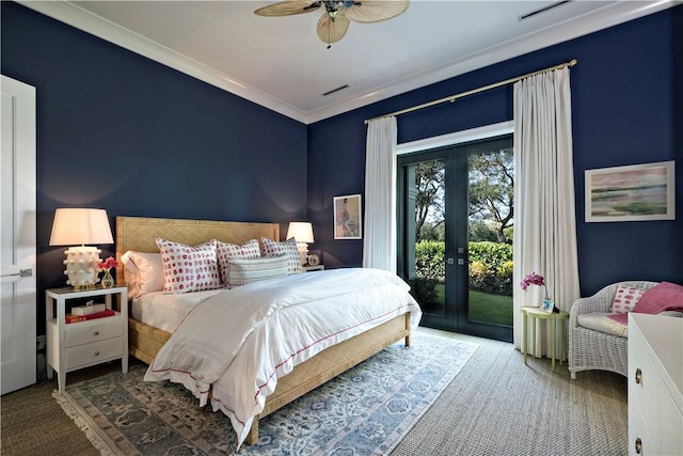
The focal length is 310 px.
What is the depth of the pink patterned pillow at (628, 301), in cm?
252.9
